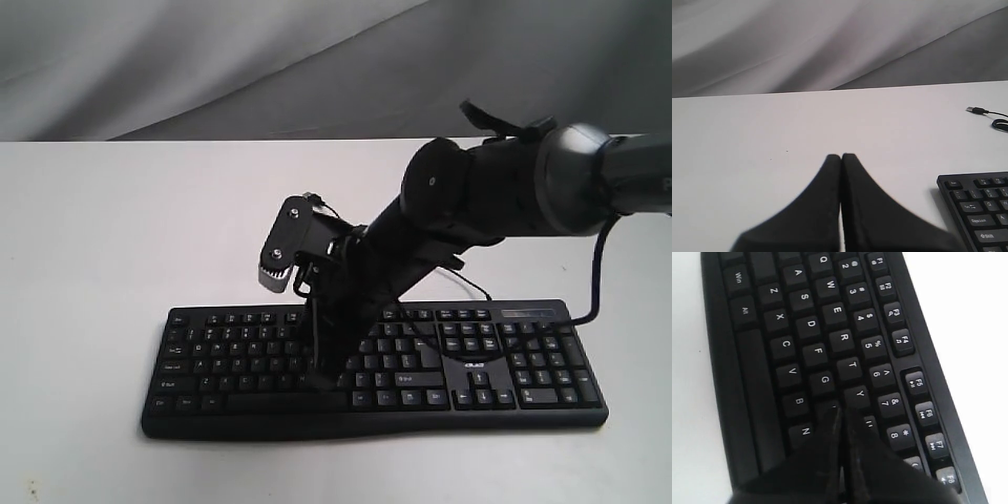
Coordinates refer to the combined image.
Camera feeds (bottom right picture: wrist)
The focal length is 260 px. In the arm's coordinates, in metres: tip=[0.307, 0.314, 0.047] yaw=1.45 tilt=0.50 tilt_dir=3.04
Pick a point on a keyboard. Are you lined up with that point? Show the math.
Keyboard: at (804, 330)
Where the gripper would land: (841, 431)
Error right in the image ≈ -0.025 m
Error up in the image ≈ 0.063 m
Image right, in the arm's axes = (cos(yaw), sin(yaw)) = (cos(1.45), sin(1.45)) = (0.121, 0.993)
Image up, in the arm's axes = (-sin(yaw), cos(yaw)) = (-0.993, 0.121)
Move = error right × image right + error up × image up = -0.025 × (0.121, 0.993) + 0.063 × (-0.993, 0.121) = (-0.066, -0.017) m
Target = tip + move = (0.307, 0.314) + (-0.066, -0.017) = (0.241, 0.297) m
Length of the move = √((-0.066)² + (-0.017)²) = 0.068 m
Lined up (within 0.02 m)? 0.068 ≥ 0.02, so no
